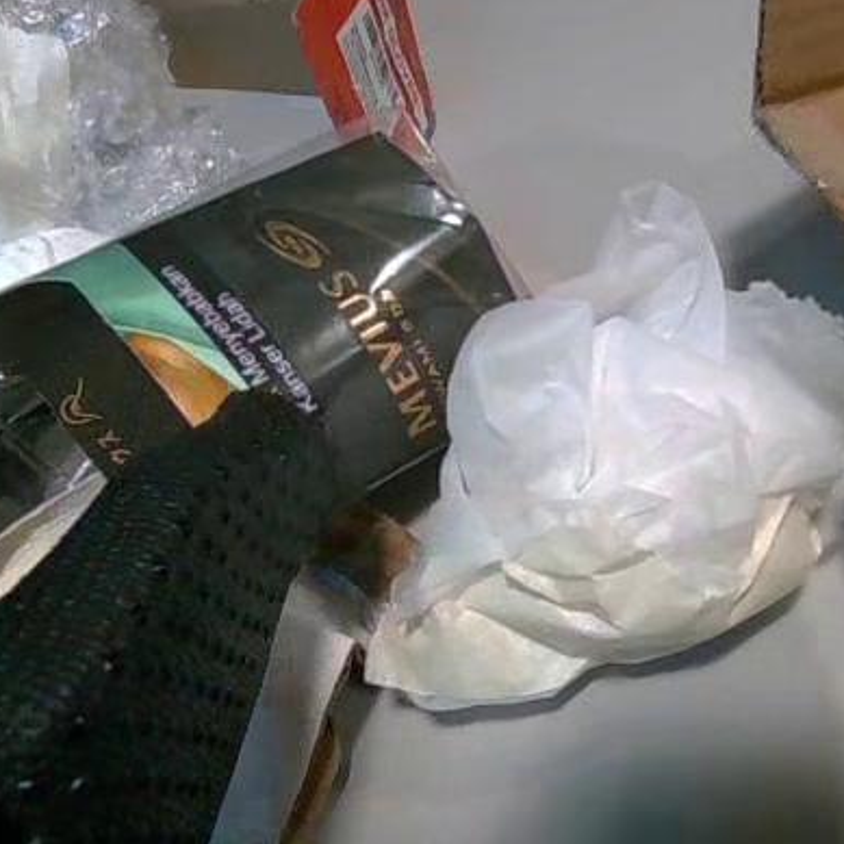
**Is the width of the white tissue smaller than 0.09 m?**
yes

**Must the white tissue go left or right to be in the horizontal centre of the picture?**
left

